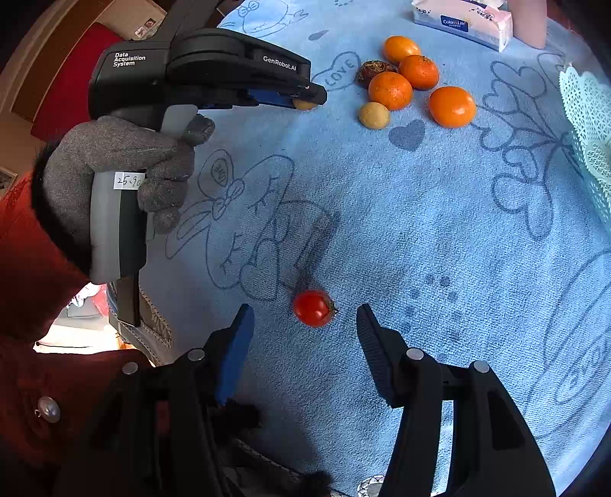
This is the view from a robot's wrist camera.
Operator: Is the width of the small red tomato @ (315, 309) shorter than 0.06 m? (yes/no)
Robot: Yes.
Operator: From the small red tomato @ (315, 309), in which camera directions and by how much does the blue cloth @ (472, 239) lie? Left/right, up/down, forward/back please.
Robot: Right: 0.108 m, up: 0.046 m and back: 0.018 m.
